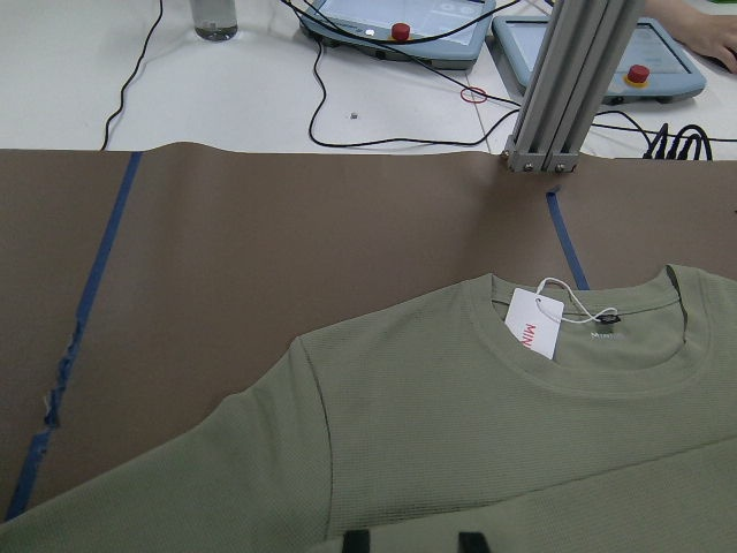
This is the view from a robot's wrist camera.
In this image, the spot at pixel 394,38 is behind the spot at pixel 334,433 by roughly 49 centimeters.
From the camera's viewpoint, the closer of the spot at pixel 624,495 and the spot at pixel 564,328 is the spot at pixel 624,495.
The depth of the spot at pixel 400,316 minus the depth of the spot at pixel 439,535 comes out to 10 centimeters.
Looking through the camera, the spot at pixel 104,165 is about 51 centimeters away.
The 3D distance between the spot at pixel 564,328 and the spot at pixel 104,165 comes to 44 centimeters.
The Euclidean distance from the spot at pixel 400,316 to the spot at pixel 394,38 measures 58 centimeters.
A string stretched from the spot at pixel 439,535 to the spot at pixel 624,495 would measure 12 centimeters.
